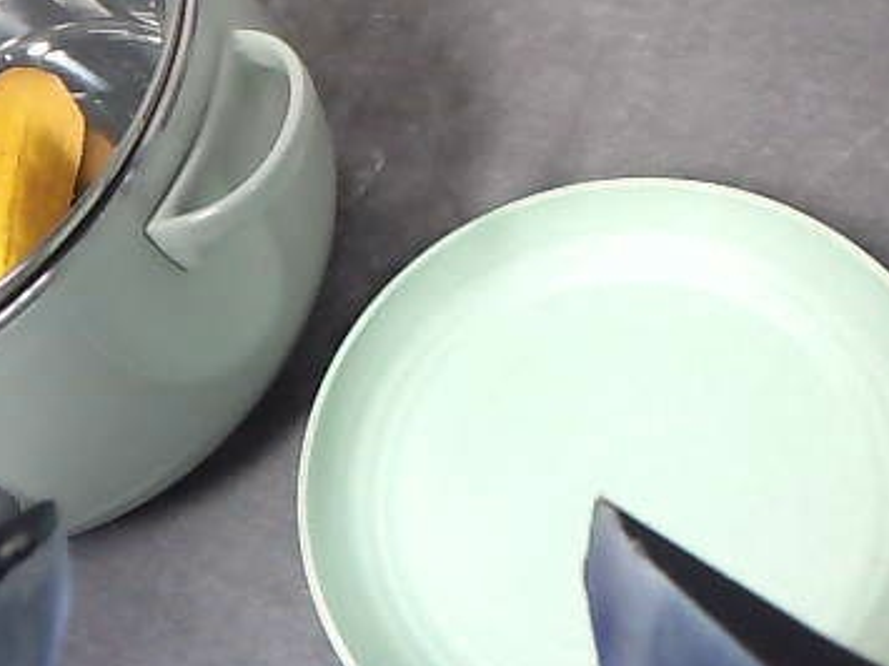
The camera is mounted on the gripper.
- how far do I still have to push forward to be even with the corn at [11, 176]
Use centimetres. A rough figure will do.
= 28
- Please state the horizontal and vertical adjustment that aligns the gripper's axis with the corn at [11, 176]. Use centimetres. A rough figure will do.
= left by 11, down by 3
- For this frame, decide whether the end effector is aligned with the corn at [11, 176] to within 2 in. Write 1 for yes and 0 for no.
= 0
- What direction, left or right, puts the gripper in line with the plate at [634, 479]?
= right
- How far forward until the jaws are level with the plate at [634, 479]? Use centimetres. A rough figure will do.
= 20
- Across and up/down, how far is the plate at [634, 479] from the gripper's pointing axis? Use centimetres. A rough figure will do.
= right by 10, down by 11
